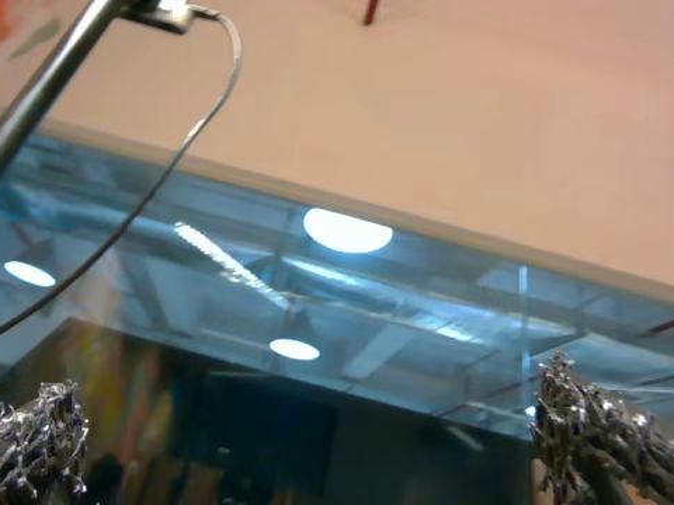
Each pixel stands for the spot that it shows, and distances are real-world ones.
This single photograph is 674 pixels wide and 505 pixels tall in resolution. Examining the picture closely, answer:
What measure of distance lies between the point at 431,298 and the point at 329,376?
86.5 centimetres

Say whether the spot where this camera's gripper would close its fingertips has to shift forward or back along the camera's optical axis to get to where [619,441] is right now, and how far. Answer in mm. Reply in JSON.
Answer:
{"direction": "back", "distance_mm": 21}

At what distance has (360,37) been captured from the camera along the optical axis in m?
1.31

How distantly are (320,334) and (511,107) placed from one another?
1.36 meters

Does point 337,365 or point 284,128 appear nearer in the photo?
point 284,128

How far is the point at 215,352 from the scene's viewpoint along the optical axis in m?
2.48

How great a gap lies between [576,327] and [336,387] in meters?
1.25

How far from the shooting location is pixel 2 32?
49.02 inches

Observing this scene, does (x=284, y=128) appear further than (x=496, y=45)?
No

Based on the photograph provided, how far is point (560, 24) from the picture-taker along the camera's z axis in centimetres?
137.0

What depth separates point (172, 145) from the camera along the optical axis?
1.22 metres

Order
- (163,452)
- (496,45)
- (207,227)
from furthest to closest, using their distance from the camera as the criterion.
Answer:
(163,452), (207,227), (496,45)

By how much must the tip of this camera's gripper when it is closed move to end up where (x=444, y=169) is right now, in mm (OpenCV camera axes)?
(291, -257, 1148)

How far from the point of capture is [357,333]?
7.158 feet

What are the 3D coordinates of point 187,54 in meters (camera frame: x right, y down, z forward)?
(-0.436, -0.579, 1.286)

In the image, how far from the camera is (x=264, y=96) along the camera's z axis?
1246 millimetres

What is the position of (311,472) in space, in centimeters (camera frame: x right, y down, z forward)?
(-14.4, 117.8, 243.5)

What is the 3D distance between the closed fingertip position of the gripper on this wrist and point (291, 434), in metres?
2.57

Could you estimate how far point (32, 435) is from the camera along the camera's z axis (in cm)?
7.7

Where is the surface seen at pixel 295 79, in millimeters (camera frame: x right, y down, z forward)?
(-118, -485, 1265)

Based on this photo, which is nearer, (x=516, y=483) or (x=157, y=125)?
(x=157, y=125)

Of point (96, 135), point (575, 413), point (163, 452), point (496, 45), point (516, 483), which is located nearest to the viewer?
point (575, 413)

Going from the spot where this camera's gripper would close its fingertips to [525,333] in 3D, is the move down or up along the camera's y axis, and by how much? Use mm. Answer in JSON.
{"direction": "down", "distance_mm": 303}

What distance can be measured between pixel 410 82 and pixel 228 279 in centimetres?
118.8

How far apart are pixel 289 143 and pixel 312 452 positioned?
1848mm

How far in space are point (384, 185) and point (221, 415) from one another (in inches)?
70.64

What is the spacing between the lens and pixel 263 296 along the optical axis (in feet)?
6.87
